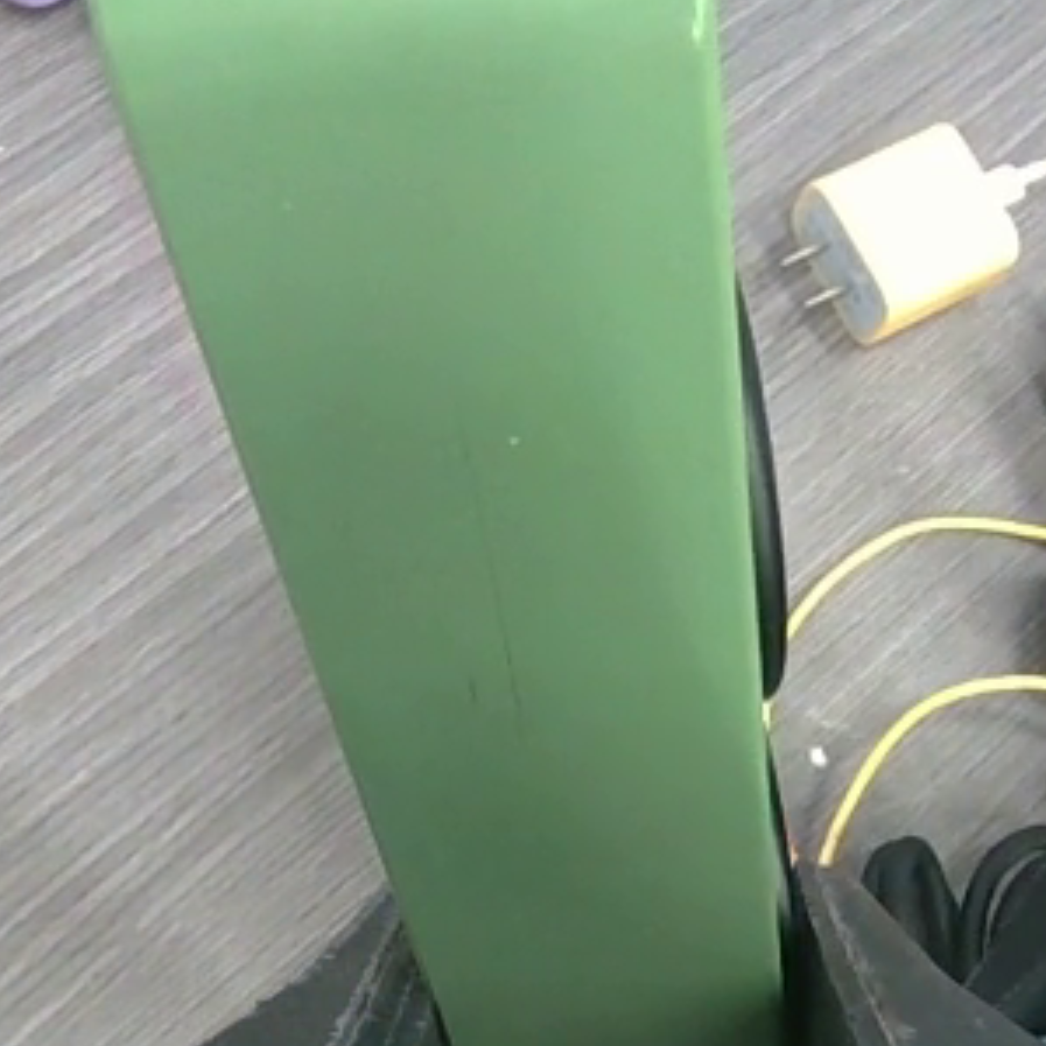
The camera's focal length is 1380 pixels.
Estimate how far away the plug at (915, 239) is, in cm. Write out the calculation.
True size ≈ 4.2 cm
Endpoints: (873, 155), (948, 305)
Size in pixels = √((948 − 873)² + (305 − 155)²) = 168 px
Depth = focal length × true size ÷ size in pixels = 1380 × 4.2 ÷ 168 = 34.5 cm
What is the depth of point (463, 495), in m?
0.078
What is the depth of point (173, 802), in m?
0.320
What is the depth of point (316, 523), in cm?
7.9
